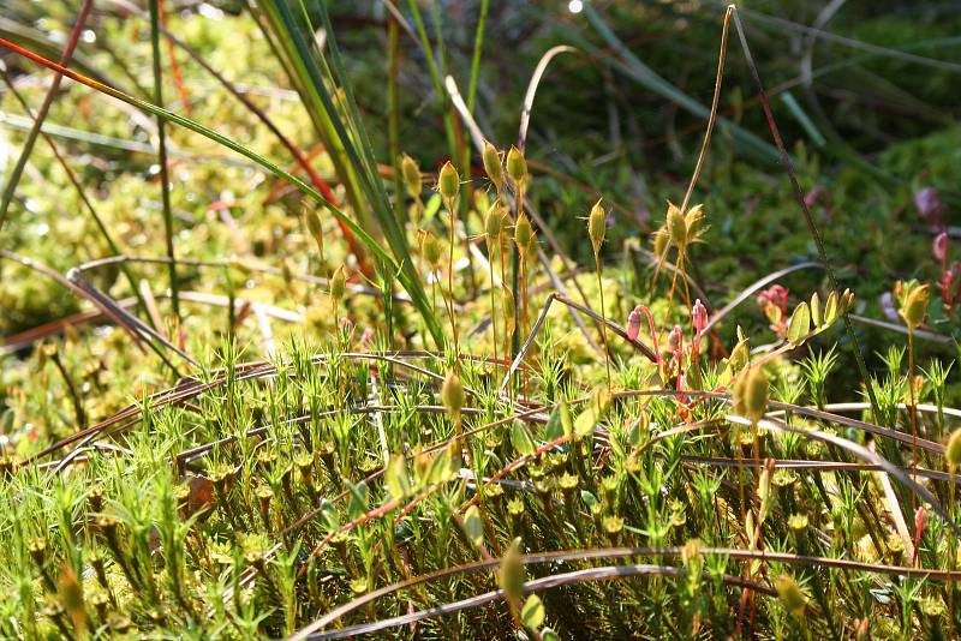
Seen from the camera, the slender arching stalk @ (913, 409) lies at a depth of 186 millimeters.
